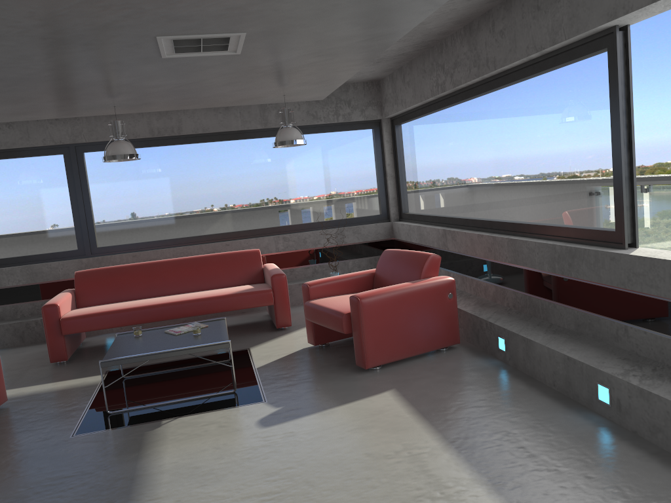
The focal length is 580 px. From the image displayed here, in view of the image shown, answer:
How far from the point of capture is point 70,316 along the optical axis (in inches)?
240

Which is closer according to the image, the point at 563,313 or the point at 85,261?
the point at 563,313

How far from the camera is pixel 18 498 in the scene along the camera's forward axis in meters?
3.36

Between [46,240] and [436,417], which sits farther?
[46,240]

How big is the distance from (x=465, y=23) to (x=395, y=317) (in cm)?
288

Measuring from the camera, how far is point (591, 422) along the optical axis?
3.59 meters

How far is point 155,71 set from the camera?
15.1ft

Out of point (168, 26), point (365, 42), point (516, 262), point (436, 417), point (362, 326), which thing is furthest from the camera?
point (516, 262)

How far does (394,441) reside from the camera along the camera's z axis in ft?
11.8

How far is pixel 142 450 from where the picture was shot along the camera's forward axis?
3.84 metres

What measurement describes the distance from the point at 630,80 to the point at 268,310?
16.0 feet

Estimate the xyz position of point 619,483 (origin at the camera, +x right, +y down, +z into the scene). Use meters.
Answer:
(1.42, 1.15, 2.90)

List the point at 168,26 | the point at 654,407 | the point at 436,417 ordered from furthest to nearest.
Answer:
the point at 436,417 → the point at 168,26 → the point at 654,407

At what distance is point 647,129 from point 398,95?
1324 cm

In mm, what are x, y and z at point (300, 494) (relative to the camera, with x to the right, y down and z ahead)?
(-187, 1293, 3095)

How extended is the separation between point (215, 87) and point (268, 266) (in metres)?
2.43

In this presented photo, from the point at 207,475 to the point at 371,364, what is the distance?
6.11 feet

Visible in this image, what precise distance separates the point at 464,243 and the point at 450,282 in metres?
1.08

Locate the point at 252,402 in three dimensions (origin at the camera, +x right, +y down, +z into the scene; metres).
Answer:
(-0.64, 1.17, 4.51)

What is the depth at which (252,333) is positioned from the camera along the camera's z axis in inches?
263

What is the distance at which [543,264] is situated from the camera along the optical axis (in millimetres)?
4795

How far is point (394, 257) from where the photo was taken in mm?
5782

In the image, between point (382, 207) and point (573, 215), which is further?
point (382, 207)
